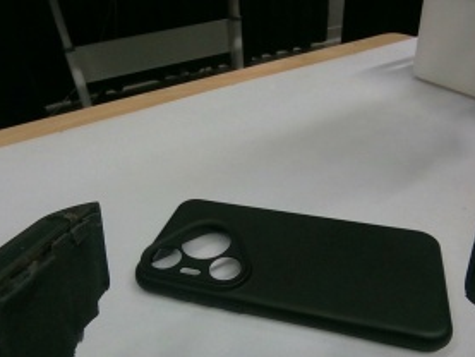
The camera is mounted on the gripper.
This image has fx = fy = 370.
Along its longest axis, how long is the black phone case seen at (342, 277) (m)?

0.163 meters

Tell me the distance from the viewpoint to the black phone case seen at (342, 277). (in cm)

19.8 centimeters

